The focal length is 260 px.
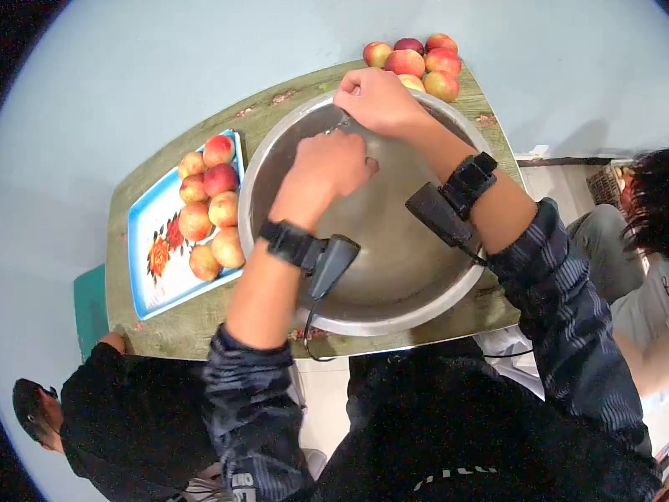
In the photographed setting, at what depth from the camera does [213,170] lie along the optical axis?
0.456 m

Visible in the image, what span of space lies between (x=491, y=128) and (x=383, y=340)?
0.417 metres

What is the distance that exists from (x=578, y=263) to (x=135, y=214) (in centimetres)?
88.4

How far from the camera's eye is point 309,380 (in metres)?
1.150

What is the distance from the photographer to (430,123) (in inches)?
9.37

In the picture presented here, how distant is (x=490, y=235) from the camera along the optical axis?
0.709ft

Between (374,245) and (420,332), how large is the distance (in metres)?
0.147

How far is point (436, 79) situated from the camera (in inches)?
13.94

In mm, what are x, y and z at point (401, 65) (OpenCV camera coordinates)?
(114, -354, 381)

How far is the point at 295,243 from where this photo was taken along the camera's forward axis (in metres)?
0.246

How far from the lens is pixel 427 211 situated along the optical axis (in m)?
0.244

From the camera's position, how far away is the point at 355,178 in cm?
27.4

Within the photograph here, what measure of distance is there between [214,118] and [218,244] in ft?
1.247

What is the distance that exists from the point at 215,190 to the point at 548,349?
1.856 feet

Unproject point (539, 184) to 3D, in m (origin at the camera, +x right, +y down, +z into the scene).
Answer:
(0.997, -0.355, 0.943)

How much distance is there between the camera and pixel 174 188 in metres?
0.546

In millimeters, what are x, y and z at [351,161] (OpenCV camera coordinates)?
(17, -100, 274)

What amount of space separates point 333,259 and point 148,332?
58.6cm
